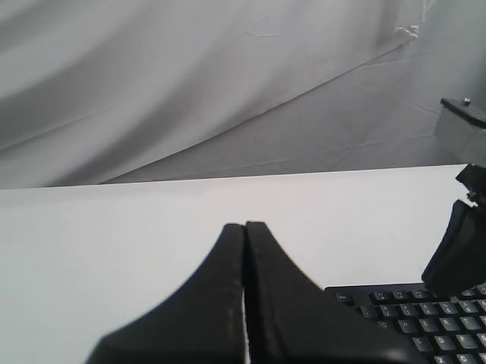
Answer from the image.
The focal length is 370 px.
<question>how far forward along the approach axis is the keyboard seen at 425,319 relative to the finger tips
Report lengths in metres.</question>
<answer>0.096m ahead.</answer>
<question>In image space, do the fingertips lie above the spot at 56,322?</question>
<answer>Yes.</answer>
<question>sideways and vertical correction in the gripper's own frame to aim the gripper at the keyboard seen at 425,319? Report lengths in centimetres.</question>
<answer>You'd move 11.9cm to the right and 11.0cm down.</answer>
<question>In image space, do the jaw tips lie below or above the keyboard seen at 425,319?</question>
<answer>In the 2D image, the jaw tips are above the keyboard seen at 425,319.</answer>
